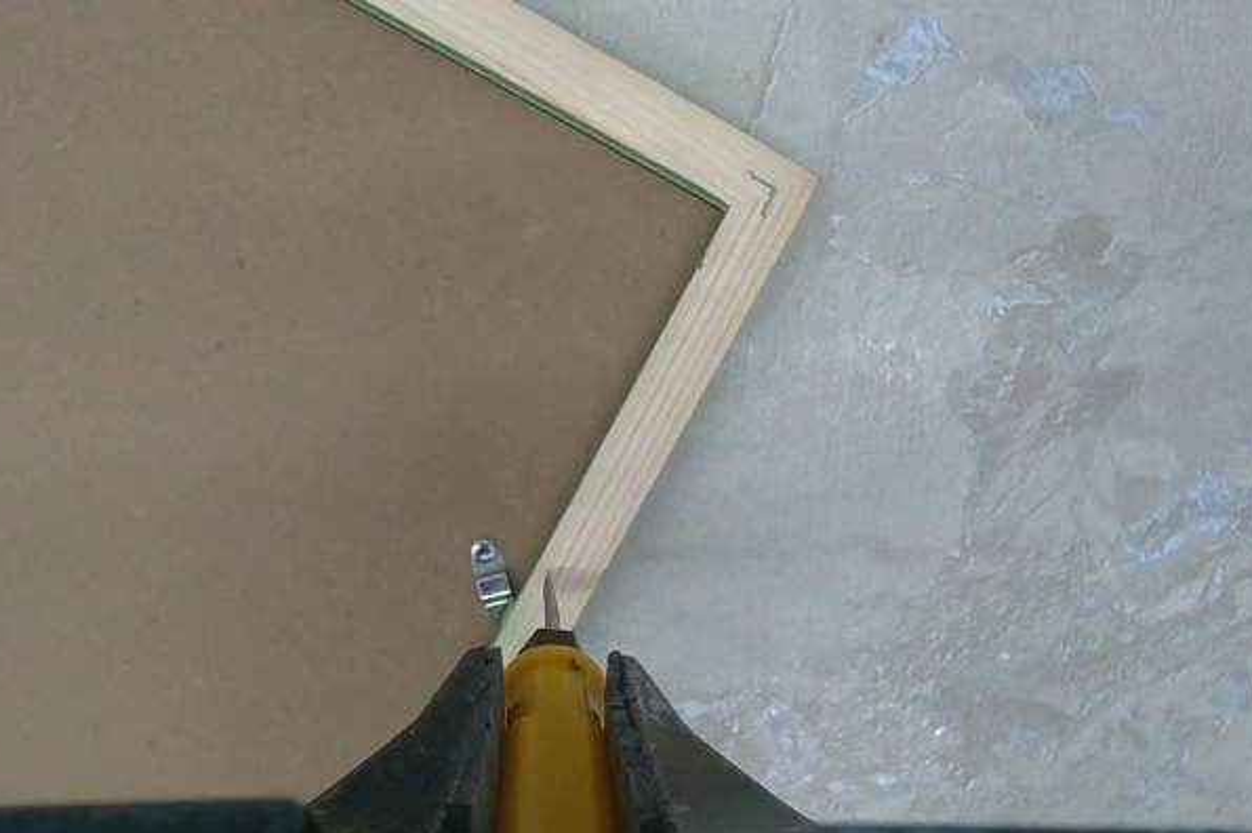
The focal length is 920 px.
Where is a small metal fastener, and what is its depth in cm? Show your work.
Location: (485, 552)
Endpoints: (482, 539), (502, 619)
Size in the image = √((502 − 482)² + (619 − 539)²) = 82 px
Physical size ≈ 2.1 cm
Depth = focal length × physical size ÷ size in the image = 920 × 2.1 ÷ 82 = 23.6 cm
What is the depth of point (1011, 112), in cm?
21.5
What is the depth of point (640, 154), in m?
0.204
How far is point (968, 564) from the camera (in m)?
0.236
